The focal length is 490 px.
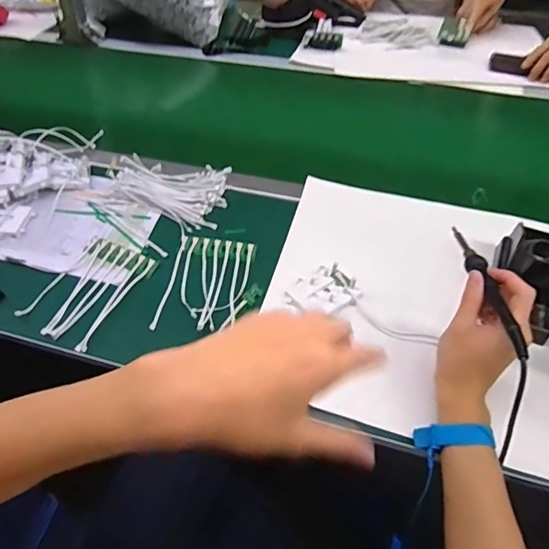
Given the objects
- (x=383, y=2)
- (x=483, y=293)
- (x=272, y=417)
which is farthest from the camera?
(x=383, y=2)

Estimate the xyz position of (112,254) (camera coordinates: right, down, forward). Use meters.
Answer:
(-0.227, -0.028, 0.657)

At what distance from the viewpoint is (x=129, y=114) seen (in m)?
1.329

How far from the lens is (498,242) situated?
0.706 meters

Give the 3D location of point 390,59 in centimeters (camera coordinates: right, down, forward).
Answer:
(24.9, -47.3, 108.8)

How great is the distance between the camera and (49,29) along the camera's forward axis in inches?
45.23

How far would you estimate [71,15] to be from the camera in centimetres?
105.7

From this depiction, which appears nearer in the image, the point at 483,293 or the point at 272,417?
the point at 272,417

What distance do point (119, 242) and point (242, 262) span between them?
178mm

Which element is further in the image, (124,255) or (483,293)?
(124,255)

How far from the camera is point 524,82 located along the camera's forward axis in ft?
3.339

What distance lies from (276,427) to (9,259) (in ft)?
1.726

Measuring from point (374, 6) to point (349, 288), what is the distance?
1.172m

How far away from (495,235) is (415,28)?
0.695 m

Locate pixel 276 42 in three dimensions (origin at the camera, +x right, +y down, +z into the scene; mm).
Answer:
(1, -546, 1133)

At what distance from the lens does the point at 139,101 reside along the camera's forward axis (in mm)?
1316

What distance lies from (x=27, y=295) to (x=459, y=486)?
21.02 inches

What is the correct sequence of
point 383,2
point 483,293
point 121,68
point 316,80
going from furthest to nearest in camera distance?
1. point 383,2
2. point 121,68
3. point 316,80
4. point 483,293

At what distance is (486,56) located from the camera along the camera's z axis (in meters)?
1.098

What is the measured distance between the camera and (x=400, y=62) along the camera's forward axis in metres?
1.082

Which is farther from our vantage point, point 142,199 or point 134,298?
point 142,199

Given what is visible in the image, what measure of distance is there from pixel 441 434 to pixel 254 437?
288 mm

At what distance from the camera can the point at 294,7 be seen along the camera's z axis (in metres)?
1.153
